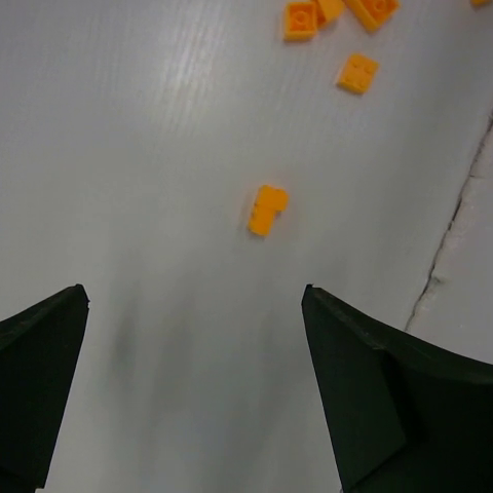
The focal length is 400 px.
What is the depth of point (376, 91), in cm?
22.5
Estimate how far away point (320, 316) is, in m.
0.12
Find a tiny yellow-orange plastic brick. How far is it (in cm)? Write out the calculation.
Location: (356, 76)
Endpoints: (344, 67), (372, 80)
Span in the image = sqrt((372 - 344)^2 + (80 - 67)^2) = 31 px
Physical span: about 1.7 cm
Depth = focal length * physical span / span in the image = 400 * 1.7 / 31 = 21.9 cm
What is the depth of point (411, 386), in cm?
7.0
